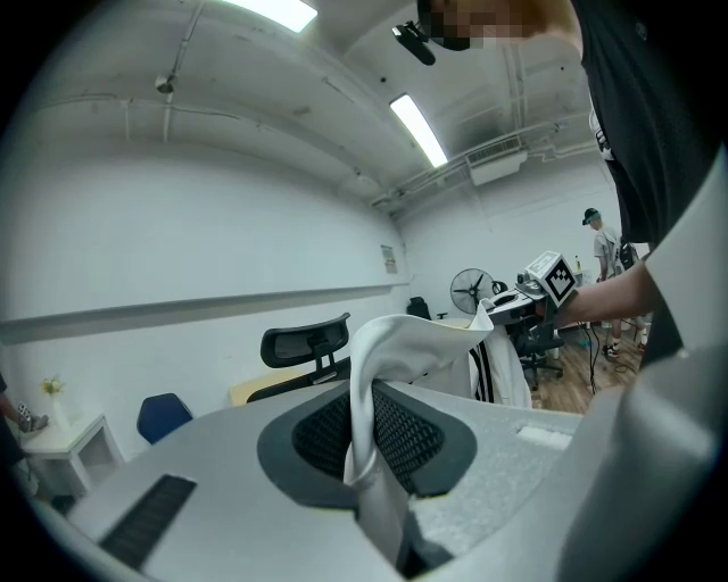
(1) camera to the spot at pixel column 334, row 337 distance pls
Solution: It's about 65.6 cm away.
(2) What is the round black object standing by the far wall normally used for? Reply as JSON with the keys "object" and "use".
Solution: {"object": "fan", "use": "moving air to cool a room"}
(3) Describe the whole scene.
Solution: A fisheye view shows a white-walled room with lit ceiling lights, office chairs, a fan and a small white table holding flowers. In the foreground, a piece of white fabric is held up at the gripper, while a person in dark clothing stands close by on the right. Another person wearing a cap stands in the background.
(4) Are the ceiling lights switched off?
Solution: No, they are lit.
